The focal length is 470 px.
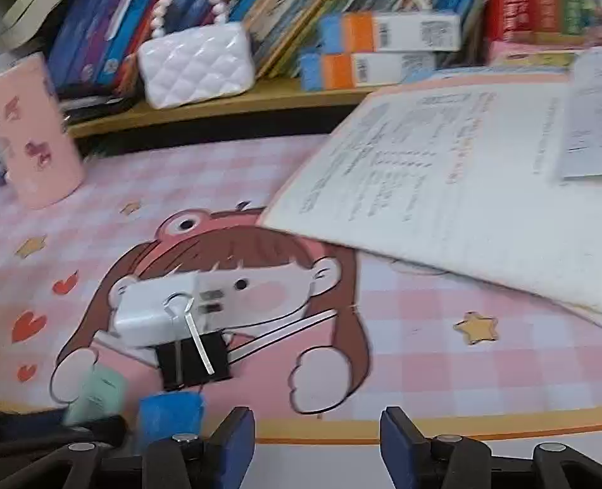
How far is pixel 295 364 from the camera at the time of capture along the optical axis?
0.258 meters

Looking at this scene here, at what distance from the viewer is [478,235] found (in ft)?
0.935

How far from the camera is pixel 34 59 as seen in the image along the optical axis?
41.3cm

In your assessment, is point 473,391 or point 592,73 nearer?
point 473,391

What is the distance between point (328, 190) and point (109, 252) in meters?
0.189

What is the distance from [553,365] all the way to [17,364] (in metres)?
0.349

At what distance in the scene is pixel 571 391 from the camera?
213 mm

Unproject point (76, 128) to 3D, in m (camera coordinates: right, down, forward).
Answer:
(-0.285, -0.156, 0.545)

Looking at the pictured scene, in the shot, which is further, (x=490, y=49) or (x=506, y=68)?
(x=490, y=49)

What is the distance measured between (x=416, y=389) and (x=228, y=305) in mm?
134

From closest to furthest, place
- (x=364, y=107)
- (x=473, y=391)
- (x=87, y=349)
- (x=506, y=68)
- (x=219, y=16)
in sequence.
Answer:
(x=473, y=391), (x=87, y=349), (x=506, y=68), (x=364, y=107), (x=219, y=16)

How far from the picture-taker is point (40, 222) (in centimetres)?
44.9

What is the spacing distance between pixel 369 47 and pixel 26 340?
16.67 inches

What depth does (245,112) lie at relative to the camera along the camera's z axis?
21.13 inches

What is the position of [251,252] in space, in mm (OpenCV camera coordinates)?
(-36, 5, 347)

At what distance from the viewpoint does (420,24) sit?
44.6 centimetres

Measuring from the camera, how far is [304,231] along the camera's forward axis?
1.147 ft

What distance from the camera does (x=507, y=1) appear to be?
1.477 feet

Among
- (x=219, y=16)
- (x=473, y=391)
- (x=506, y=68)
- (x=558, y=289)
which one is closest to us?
(x=473, y=391)

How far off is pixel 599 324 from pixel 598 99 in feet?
0.550

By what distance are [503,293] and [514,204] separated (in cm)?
5.8

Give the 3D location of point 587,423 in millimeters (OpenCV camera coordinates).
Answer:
(147, 87, 196)

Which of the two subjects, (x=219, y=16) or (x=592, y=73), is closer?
(x=592, y=73)
